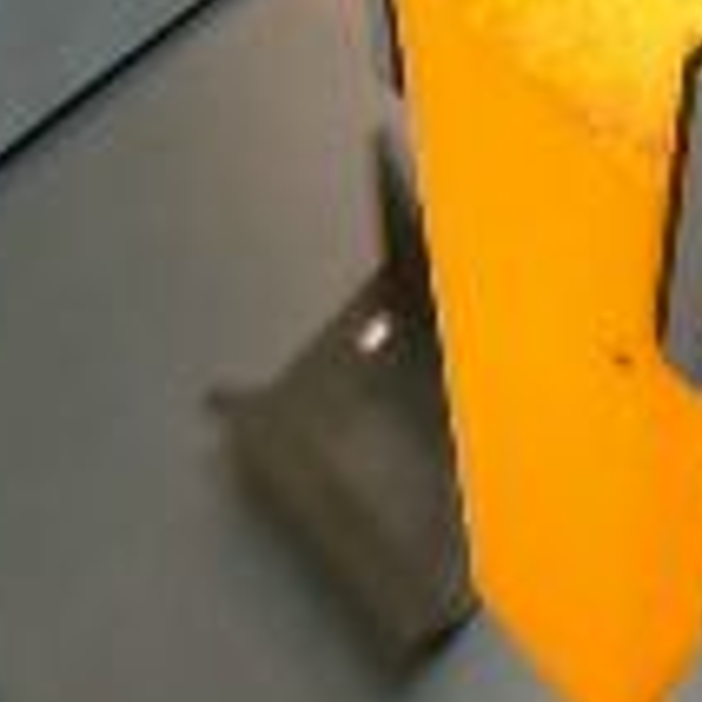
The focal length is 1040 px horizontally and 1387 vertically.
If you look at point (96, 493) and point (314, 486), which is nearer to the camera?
point (314, 486)

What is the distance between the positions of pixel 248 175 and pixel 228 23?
0.274 feet

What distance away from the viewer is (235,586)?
44.1 centimetres

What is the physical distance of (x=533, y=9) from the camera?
0.428 feet

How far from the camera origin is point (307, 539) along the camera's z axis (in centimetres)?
44.6

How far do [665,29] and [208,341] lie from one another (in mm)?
384

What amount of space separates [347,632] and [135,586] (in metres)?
0.09

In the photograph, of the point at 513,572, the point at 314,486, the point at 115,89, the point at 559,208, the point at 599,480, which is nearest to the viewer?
the point at 559,208

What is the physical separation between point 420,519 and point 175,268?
0.16 metres

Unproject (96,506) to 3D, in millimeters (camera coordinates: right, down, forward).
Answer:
(-107, 50, 463)

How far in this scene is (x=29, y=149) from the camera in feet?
1.82

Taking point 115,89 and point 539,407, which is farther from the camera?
point 115,89

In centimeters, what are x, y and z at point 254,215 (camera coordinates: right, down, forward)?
(-4.5, -5.0, 52.2)

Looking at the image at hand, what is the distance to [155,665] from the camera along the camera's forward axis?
0.43 metres

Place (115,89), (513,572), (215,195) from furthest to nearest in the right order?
1. (115,89)
2. (215,195)
3. (513,572)

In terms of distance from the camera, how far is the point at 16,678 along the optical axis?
43.4 cm

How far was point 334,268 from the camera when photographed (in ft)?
1.66

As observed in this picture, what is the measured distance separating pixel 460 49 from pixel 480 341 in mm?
58

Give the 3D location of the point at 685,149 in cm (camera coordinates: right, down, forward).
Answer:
(3.8, -1.7, 11.3)

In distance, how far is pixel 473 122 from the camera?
0.15 meters

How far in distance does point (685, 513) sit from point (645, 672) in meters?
0.05

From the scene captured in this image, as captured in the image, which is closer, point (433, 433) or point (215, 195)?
point (433, 433)

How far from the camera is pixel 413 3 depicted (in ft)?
0.47
